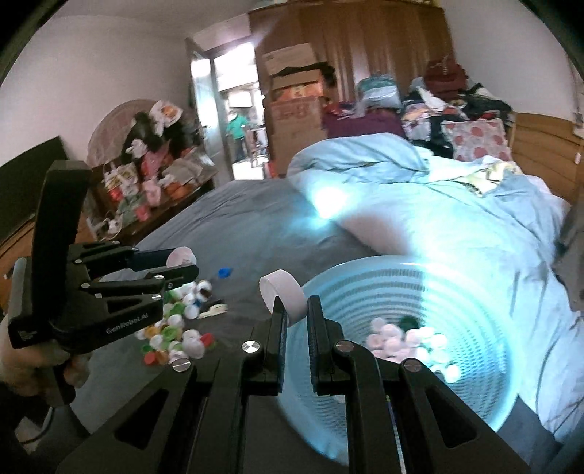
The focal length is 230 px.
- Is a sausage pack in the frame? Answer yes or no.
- no
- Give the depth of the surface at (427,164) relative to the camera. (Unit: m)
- The depth is 0.80 m.
